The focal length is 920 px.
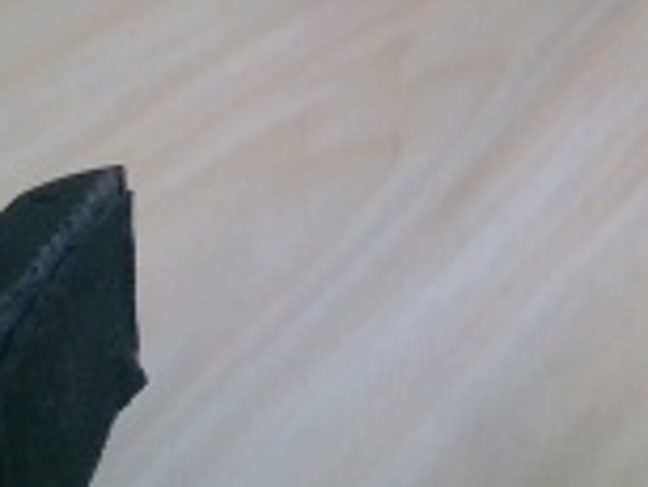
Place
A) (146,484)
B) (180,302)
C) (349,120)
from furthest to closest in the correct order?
(349,120) → (180,302) → (146,484)

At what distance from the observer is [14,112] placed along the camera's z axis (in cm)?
22.0

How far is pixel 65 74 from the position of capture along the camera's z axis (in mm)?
228

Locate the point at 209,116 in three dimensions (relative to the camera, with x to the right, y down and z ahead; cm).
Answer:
(-2.7, -3.1, 21.9)

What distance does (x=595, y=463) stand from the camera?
0.547 ft

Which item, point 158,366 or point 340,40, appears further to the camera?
point 340,40

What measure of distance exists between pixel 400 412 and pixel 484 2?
0.124 meters

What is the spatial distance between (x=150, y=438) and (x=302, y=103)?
9.0 centimetres

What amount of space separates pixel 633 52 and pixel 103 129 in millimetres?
135

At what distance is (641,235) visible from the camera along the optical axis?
19.7cm

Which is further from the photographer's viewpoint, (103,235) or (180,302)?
(180,302)

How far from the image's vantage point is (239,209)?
0.663 feet

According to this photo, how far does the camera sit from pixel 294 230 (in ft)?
0.652

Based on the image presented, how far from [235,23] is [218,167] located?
0.051m

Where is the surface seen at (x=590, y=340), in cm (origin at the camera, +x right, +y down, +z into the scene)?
(5.3, 1.9, 18.2)

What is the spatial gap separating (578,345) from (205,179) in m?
0.088

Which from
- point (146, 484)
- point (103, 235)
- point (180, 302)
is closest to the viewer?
point (103, 235)

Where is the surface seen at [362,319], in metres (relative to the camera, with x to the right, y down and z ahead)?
(0.008, 0.015, 0.185)

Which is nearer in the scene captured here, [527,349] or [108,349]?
[108,349]

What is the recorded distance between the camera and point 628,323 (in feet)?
0.603

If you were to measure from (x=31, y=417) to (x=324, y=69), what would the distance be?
6.54 inches

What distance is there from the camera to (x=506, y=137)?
214 millimetres

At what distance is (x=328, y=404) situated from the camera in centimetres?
17.4
